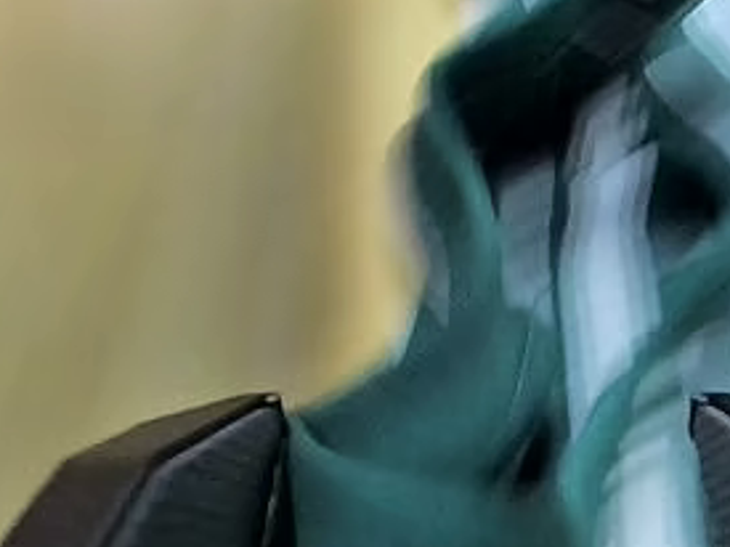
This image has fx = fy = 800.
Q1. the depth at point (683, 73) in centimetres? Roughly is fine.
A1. 19cm

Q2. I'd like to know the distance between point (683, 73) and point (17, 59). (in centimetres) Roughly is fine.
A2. 15cm

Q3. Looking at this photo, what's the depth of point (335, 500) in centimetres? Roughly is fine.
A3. 10cm

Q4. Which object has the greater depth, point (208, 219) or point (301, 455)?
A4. Point (208, 219)

